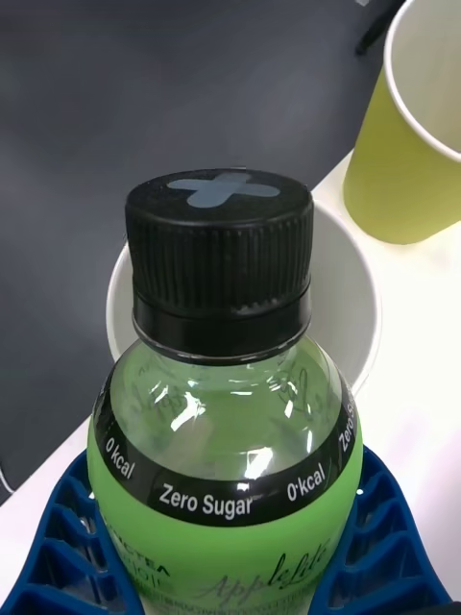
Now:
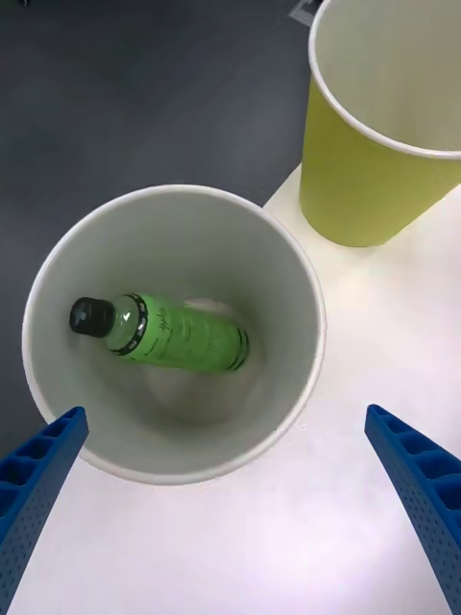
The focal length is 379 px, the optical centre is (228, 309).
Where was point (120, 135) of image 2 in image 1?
[153, 103]
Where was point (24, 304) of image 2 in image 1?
[49, 265]
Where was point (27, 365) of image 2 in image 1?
[110, 332]
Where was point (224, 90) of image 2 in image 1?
[261, 64]
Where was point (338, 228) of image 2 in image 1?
[380, 224]
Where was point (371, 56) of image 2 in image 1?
[436, 57]
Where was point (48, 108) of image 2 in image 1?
[82, 68]
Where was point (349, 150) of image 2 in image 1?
[410, 155]
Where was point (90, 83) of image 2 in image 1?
[126, 45]
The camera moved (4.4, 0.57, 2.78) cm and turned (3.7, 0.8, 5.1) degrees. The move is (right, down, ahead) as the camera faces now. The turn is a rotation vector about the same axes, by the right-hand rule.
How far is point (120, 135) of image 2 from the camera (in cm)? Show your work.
In image 1: (153, 103)
Lens distortion: small
With the camera's turn undone = (153, 103) rotated by (-3.7, -0.8, -5.1) degrees = (133, 140)
Shift in x = 133 - 120 = 13 px
Pixels from centre = 133 - 228 = -95 px
Depth = (focal length * move right - pixels from centre * move ahead) / shift = (379 * 4.4 - (-95) * 2.78) / 13 = (1667.6 - (-264.1)) / 13 = 1931.7 / 13 = 148.6 cm
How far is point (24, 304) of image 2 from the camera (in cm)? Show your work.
In image 1: (49, 265)
Lens distortion: small
With the camera's turn undone = (49, 265) rotated by (-3.7, -0.8, -5.1) degrees = (41, 306)
Shift in x = 41 - 24 = 17 px
Pixels from centre = 41 - 228 = -187 px
Depth = (focal length * move right - pixels from centre * move ahead) / shift = (379 * 4.4 - (-187) * 2.78) / 17 = (1667.6 - (-519.86)) / 17 = 2187.46 / 17 = 128.7 cm
